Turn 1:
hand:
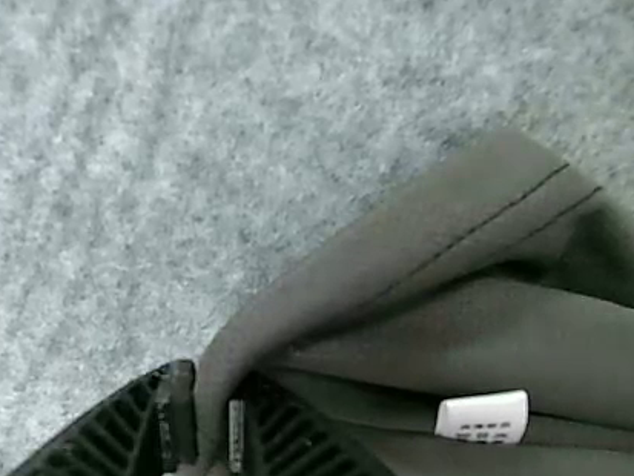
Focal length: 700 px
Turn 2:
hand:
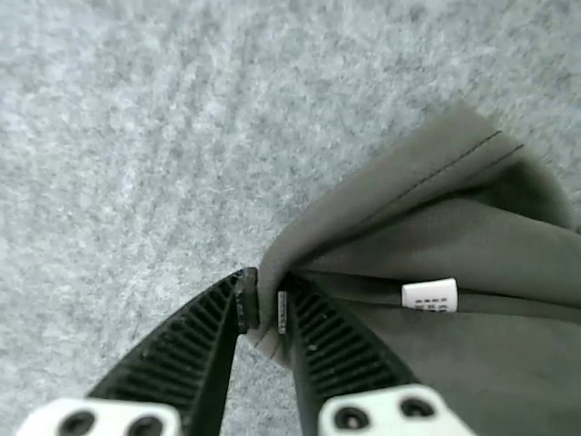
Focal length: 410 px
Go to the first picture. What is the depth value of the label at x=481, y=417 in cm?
14.5 cm.
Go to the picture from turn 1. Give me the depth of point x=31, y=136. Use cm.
I'd estimate 13.1 cm.
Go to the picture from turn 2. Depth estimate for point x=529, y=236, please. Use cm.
It's 12.8 cm away.
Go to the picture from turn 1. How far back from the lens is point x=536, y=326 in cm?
Close to 14.1 cm.
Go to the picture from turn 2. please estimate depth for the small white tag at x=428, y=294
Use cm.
The camera is 13.5 cm from the small white tag at x=428, y=294.
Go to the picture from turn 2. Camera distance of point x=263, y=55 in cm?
Approximately 12.0 cm.
